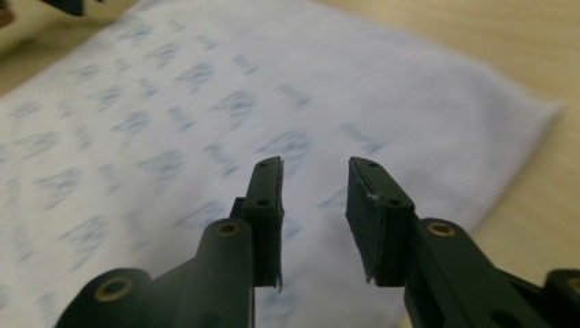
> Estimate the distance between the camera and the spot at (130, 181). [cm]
21.0 centimeters.
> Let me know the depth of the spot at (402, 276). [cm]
7.8 centimeters.
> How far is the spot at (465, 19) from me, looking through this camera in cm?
19.7 centimeters.
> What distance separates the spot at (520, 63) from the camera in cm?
17.0 centimeters.
